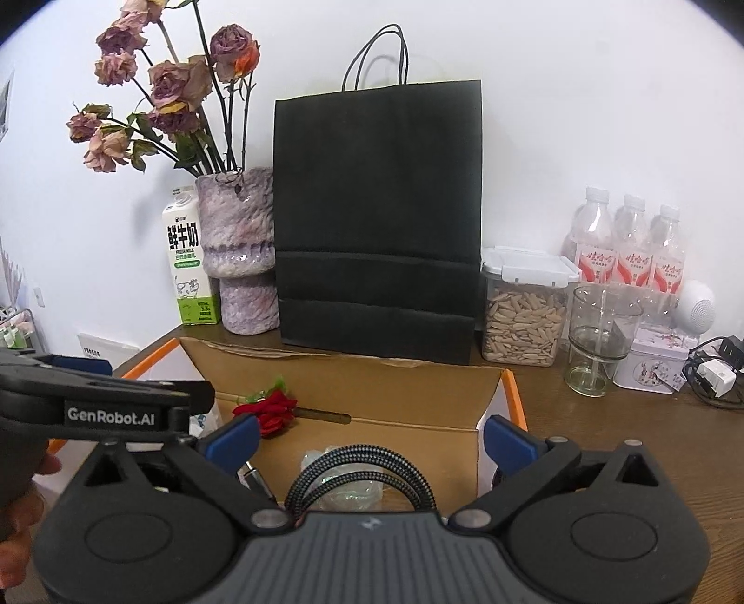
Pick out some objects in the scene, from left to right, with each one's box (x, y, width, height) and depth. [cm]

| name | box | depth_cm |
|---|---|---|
| cardboard box | [126, 338, 400, 177] | 30.1 |
| dried pink rose | [147, 107, 54, 28] | 30.1 |
| dried pink rose | [149, 55, 63, 57] | 26.9 |
| milk carton | [162, 186, 58, 139] | 51.9 |
| pink textured vase | [196, 168, 79, 111] | 40.6 |
| black paper bag | [274, 81, 208, 283] | 36.1 |
| black braided cable | [285, 445, 151, 65] | 18.6 |
| black braided cable | [287, 471, 139, 49] | 18.7 |
| clear plastic bag | [301, 446, 82, 66] | 18.7 |
| plastic container of seeds | [482, 247, 98, 120] | 35.9 |
| clear plastic bottle | [562, 187, 55, 96] | 36.2 |
| clear glass cup | [565, 284, 78, 113] | 34.1 |
| clear plastic bottle | [612, 195, 40, 92] | 35.4 |

